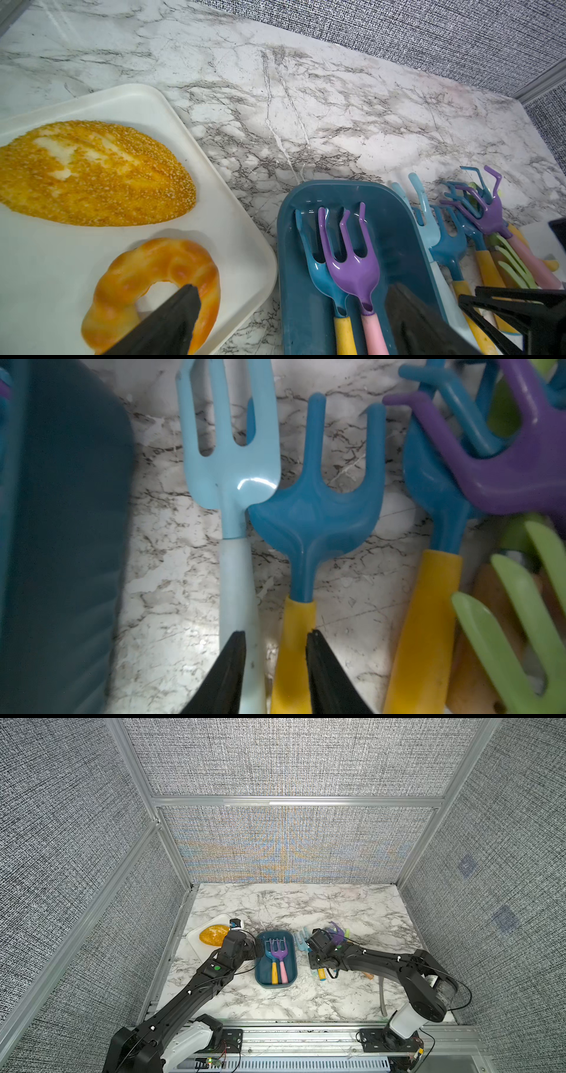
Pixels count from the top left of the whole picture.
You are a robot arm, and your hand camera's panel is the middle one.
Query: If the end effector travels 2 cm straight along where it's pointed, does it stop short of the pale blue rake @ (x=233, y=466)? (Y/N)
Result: Y
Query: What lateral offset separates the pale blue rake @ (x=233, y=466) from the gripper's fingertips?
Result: Left: 0.9 in
